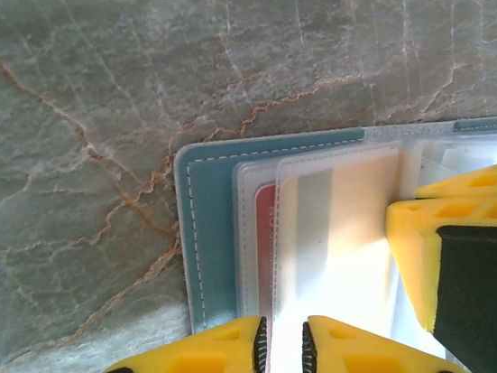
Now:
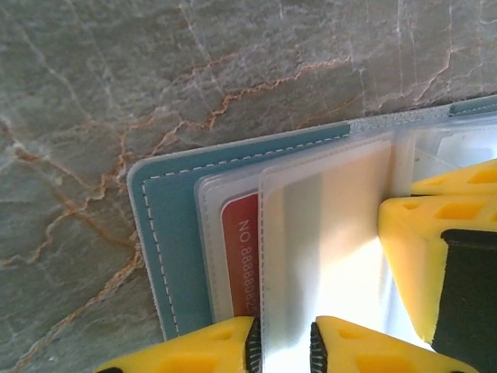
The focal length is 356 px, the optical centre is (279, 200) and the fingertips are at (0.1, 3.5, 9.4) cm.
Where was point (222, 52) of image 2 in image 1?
[252, 71]
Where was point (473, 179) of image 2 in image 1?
[471, 183]
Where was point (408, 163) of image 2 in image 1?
[414, 169]
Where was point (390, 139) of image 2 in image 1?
[398, 147]
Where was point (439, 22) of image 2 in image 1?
[442, 42]
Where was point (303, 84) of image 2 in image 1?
[320, 97]
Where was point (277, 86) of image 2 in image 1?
[298, 99]
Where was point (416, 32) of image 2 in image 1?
[420, 51]
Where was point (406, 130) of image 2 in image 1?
[413, 140]
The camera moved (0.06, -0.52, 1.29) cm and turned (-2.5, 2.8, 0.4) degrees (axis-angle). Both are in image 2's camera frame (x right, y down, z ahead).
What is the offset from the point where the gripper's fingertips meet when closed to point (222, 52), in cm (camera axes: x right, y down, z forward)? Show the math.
In image 1: (252, 71)
Lens distortion: small
Corrected for the turn = (252, 71) rotated by (2.5, -2.8, -0.4) degrees = (233, 53)
Parallax in x = 233 − 222 = 11 px
Pixels from centre = 233 − 279 = -46 px
Depth = (focal length × move right − pixels from centre × move ahead) ÷ parallax = (356 × 0.06 − (-46) × 1.29) ÷ 11 = (21.36 − (-59.34)) ÷ 11 = 80.7 ÷ 11 = 7.3 cm
Right of the camera = (x − centre x) × depth ÷ focal length = (222 − 279) × 7.3 ÷ 356 = -1.2 cm
Down from the camera = (y − centre y) × depth ÷ focal length = (52 − 200) × 7.3 ÷ 356 = -3.0 cm
From the fingertips = (right, down, depth) − fingertips = (-1.2, -3.0, 7.3) − (0.1, 3.5, 9.4) = (-1.3, -6.5, -2.1) cm
If I closed now, would that point be between the fingertips? no
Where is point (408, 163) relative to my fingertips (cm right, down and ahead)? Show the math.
In image 1: (414, 169)
Lens distortion: small
Corrected for the turn = (414, 169) rotated by (2.5, -2.8, -0.4) degrees = (395, 153)
Parallax in x = 395 − 408 = -13 px
Pixels from centre = 395 − 279 = 116 px
Depth = (focal length × move right − pixels from centre × move ahead) ÷ parallax = (356 × 0.06 − 116 × 1.29) ÷ (-13) = (21.36 − 149.64) ÷ (-13) = -128.28 ÷ (-13) = 9.9 cm
Right of the camera = (x − centre x) × depth ÷ focal length = (408 − 279) × 9.9 ÷ 356 = 3.6 cm
Down from the camera = (y − centre y) × depth ÷ focal length = (163 − 200) × 9.9 ÷ 356 = -1.0 cm
From the fingertips = (right, down, depth) − fingertips = (3.6, -1.0, 9.9) − (0.1, 3.5, 9.4) = (3.5, -4.5, 0.5) cm
If I closed now, would that point be between the fingertips? no
